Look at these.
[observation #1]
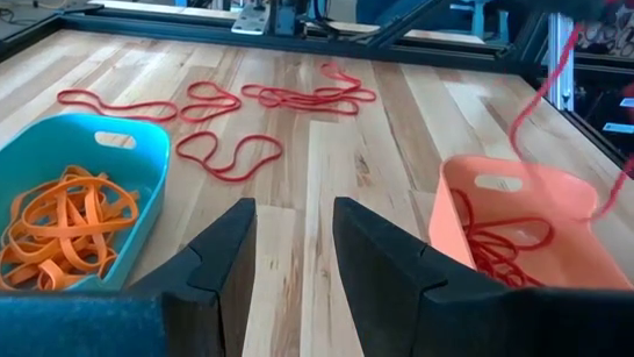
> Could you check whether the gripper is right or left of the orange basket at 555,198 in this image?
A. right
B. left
B
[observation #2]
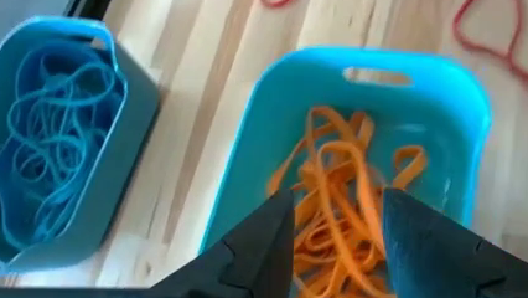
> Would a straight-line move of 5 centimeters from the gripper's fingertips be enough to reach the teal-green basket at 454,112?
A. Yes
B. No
B
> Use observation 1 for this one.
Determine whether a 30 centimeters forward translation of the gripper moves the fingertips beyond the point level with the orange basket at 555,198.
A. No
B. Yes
B
